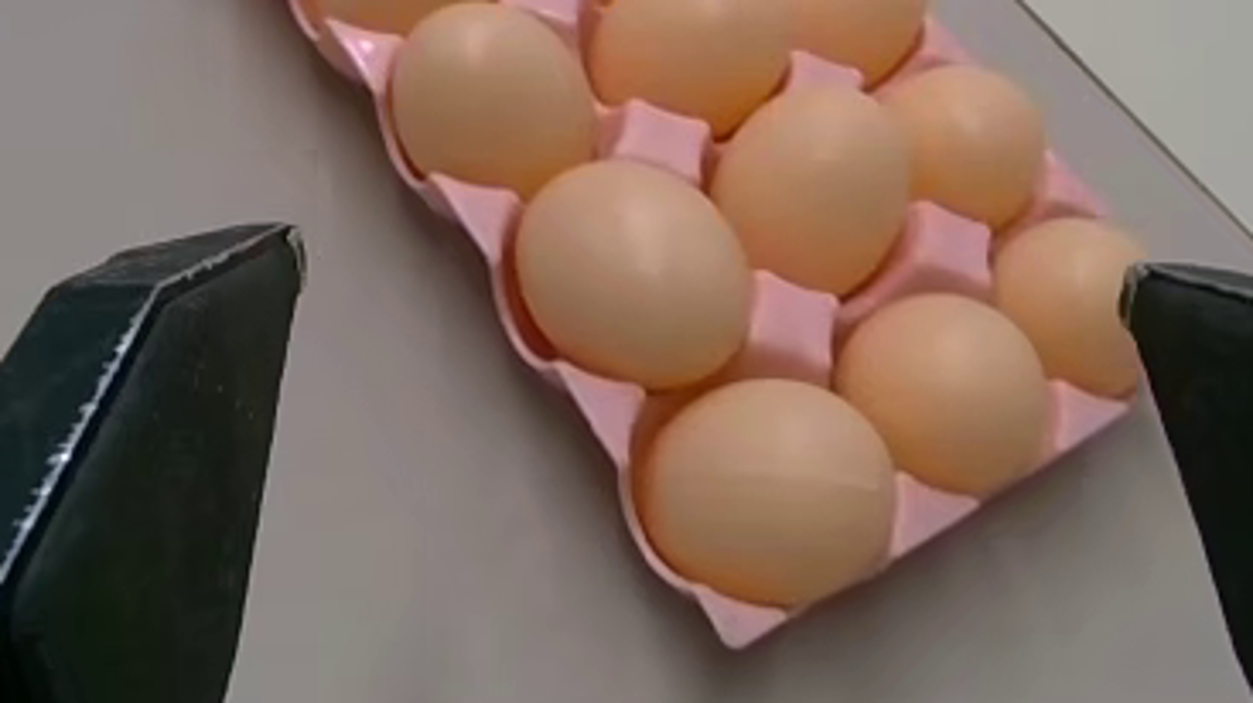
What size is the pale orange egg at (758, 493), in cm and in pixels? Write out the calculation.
Actual span ≈ 4.3 cm
Edge pixels: (636, 493), (892, 493)
Span in pixels = 892 − 636 = 256 px
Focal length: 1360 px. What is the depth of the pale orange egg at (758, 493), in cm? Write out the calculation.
Depth = focal length × actual span / span in pixels = 1360 × 4.3 / 256 = 22.8 cm
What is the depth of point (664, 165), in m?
0.27
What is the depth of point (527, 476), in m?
0.26
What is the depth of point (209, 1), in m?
0.32
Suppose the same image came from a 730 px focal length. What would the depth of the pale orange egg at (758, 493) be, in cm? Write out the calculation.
Depth = focal length × actual span / span in pixels = 730 × 4.3 / 256 = 12.3 cm
